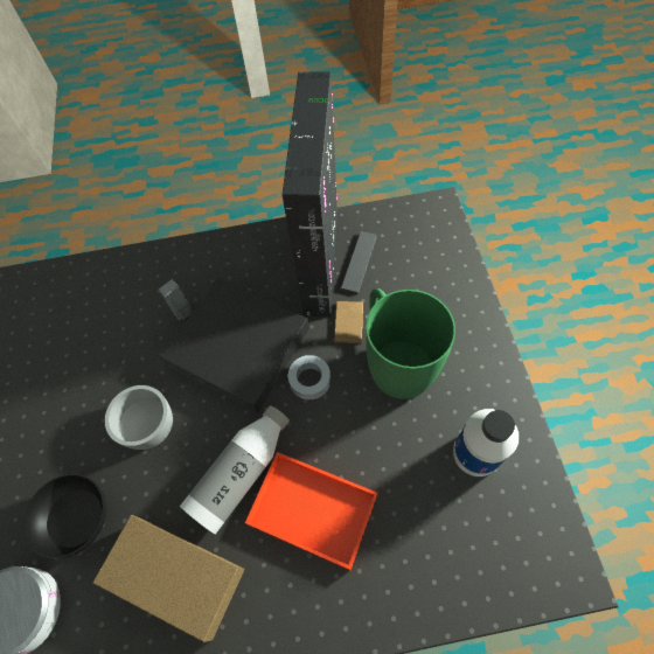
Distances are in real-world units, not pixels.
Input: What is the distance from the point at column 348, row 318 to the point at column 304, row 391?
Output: 122 mm
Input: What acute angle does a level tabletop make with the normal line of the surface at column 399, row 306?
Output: 1 degree
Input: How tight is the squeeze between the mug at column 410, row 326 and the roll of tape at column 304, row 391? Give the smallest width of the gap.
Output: 49 mm
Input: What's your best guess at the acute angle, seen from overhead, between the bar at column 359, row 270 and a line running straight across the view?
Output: 73 degrees
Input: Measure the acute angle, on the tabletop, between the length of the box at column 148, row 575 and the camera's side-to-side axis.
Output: 23 degrees
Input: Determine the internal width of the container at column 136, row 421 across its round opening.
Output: 65 mm
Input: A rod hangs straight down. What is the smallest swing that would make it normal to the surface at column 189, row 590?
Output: 0 degrees
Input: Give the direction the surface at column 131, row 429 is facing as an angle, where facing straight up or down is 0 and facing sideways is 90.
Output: 0 degrees
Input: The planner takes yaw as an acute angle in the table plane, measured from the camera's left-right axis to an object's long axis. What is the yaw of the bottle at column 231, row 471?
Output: 55 degrees
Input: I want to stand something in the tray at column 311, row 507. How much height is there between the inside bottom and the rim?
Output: 13 mm
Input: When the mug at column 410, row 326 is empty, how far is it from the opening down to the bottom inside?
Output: 115 mm
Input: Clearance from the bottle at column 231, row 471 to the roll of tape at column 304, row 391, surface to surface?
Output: 36 mm
